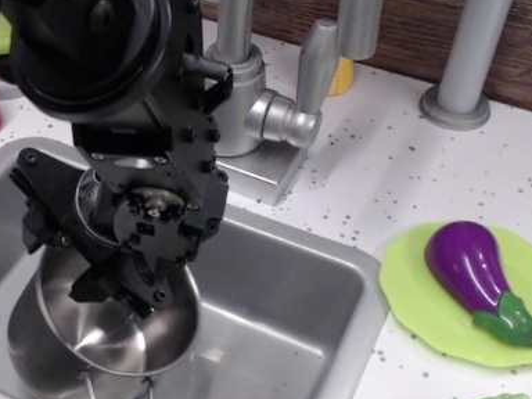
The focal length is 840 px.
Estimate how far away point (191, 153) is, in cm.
27.6
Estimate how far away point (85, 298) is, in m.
0.444
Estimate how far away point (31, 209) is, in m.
0.414
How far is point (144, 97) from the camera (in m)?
0.230
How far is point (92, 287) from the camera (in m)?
0.421
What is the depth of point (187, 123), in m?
0.269
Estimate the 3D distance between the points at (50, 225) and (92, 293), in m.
0.041
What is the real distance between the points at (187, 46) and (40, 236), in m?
0.183
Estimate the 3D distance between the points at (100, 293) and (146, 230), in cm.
9.6
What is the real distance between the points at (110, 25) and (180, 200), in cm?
9.2
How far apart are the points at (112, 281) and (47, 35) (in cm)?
22.6
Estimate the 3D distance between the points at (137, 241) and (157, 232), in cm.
1.9
